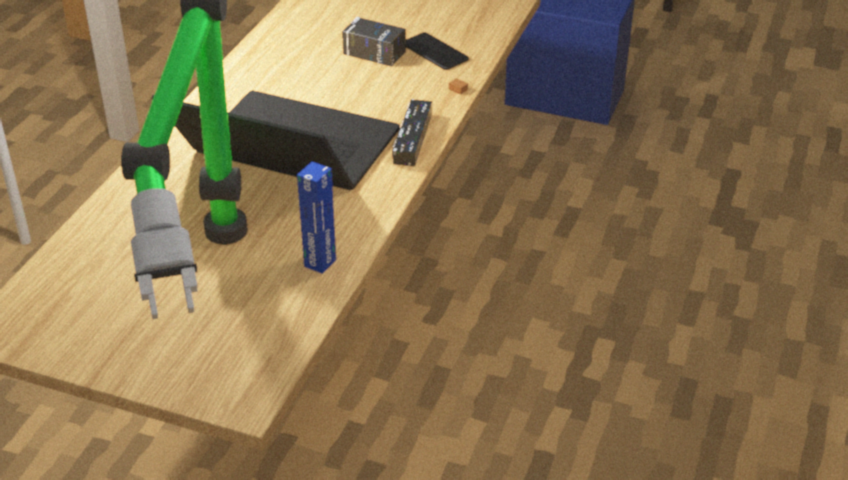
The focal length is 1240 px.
Which object, the spot at pixel <151, 257> or the box at <412, 133>, has more distance to the camera?
box at <412, 133>
What's the range from the camera to the laptop at <295, 145>, in m? Number only.
2.30
Can you measure the spot at pixel <151, 257> to the spot at pixel <602, 394>, in m? Number only.
1.40
Which of these two is further from the camera: the spot at pixel <354, 147>, the spot at pixel <602, 394>?
spot at pixel <602, 394>
Please identify which of the spot at pixel <166, 69> and the spot at pixel <441, 51> is nearest the camera.
spot at pixel <166, 69>
Answer this for the image: the spot at pixel <213, 433> closer to the camera than the spot at pixel <466, 55>?
Yes.
Q: distance between the box at <412, 133> and the laptop at <295, 145>, in m? Number only.
0.31
